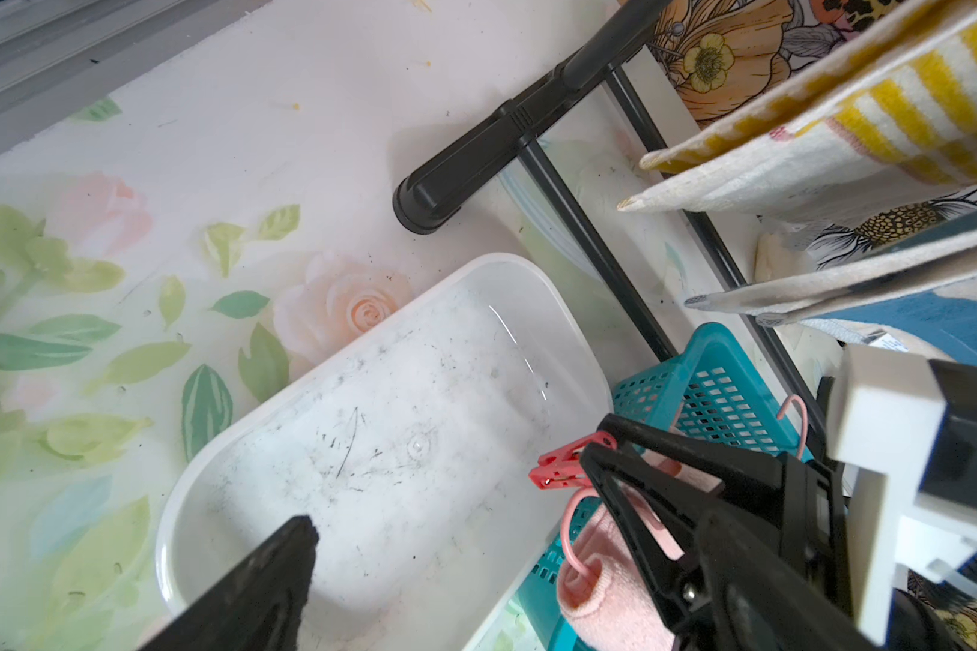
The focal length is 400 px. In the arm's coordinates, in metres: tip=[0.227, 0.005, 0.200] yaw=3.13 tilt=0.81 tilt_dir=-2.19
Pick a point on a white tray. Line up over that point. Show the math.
White tray: at (396, 446)
Spot straight below the gripper: (360, 442)
Gap right in the image ≈ 0.023 m
Gap up in the image ≈ -0.005 m
Image right, in the arm's axes = (cos(yaw), sin(yaw)) = (cos(3.13), sin(3.13)) = (-1.000, 0.012)
Image up, in the arm's axes = (-sin(yaw), cos(yaw)) = (-0.012, -1.000)
Move = gap right · image right + gap up · image up = 0.023 · (-1.000, 0.012) + (-0.005) · (-0.012, -1.000) = (-0.023, 0.005) m
Goal = tip + move = (0.227, 0.005) + (-0.023, 0.005) = (0.204, 0.010) m
Distance to move = √((-0.023)² + 0.005²) = 0.024 m
Lined up before the move (within 0.02 m)? 0.024 ≥ 0.02, so no
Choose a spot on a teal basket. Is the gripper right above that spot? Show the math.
Teal basket: at (704, 391)
Spot straight below the gripper: (360, 442)
Gap right in the image ≈ 0.276 m
Gap up in the image ≈ 0.027 m
Image right, in the arm's axes = (cos(yaw), sin(yaw)) = (cos(3.13), sin(3.13)) = (-1.000, 0.012)
Image up, in the arm's axes = (-sin(yaw), cos(yaw)) = (-0.012, -1.000)
Move = gap right · image right + gap up · image up = 0.276 · (-1.000, 0.012) + 0.027 · (-0.012, -1.000) = (-0.276, -0.024) m
Goal = tip + move = (0.227, 0.005) + (-0.276, -0.024) = (-0.049, -0.019) m
Distance to move = √((-0.276)² + (-0.024)²) = 0.277 m
Lined up (within 0.02 m)? 0.277 ≥ 0.02, so no
